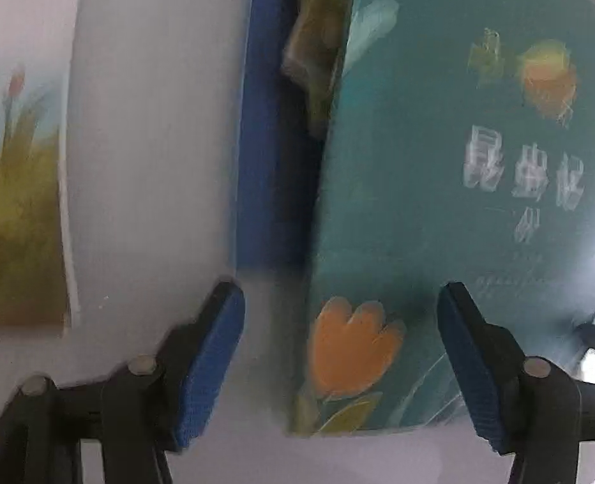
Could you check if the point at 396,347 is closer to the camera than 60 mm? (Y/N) N
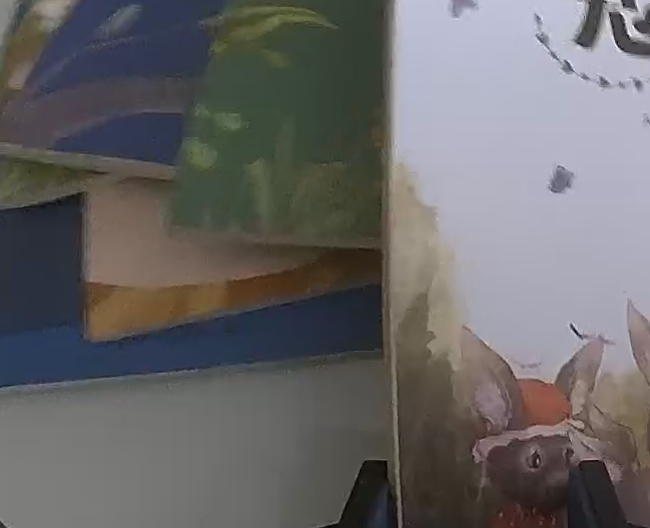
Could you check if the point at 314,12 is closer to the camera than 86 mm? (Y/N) N
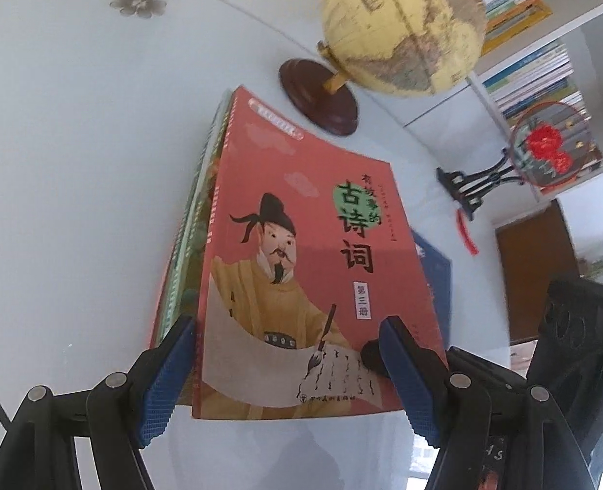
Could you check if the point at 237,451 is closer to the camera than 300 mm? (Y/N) Y
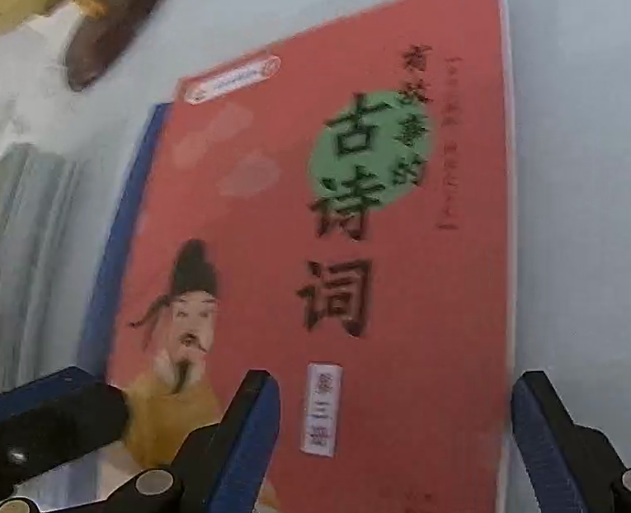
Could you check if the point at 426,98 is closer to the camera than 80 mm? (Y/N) N
